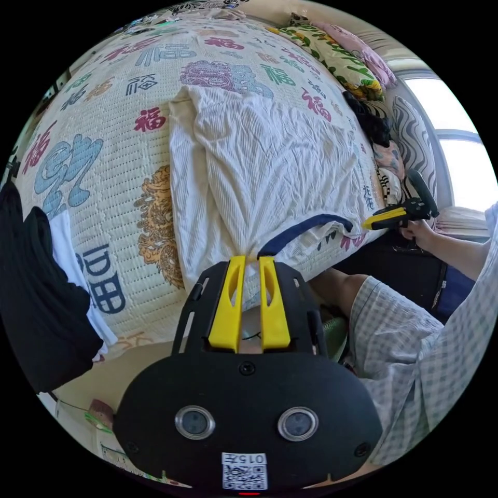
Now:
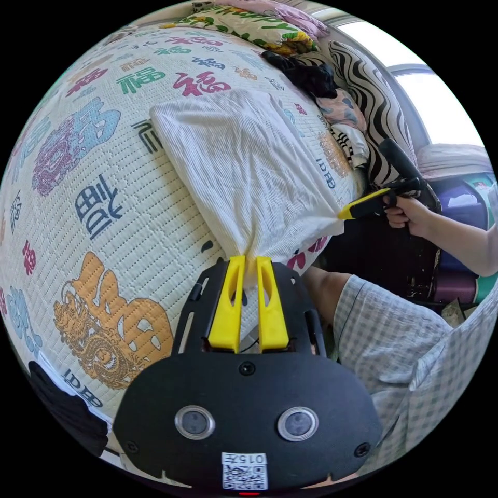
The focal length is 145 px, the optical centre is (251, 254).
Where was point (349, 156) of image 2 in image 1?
[386, 195]
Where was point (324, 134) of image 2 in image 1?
[373, 172]
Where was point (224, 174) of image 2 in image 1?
[326, 167]
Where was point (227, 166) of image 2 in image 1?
[328, 164]
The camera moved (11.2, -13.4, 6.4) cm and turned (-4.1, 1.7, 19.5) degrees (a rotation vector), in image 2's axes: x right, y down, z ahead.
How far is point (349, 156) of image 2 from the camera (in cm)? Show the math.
Same point in image 1: (386, 195)
Lens distortion: too large to triangulate
Depth by eye ≈ 37.1 cm
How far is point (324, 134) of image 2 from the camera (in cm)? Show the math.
Same point in image 1: (373, 172)
Lens distortion: too large to triangulate
Depth by eye ≈ 33.1 cm
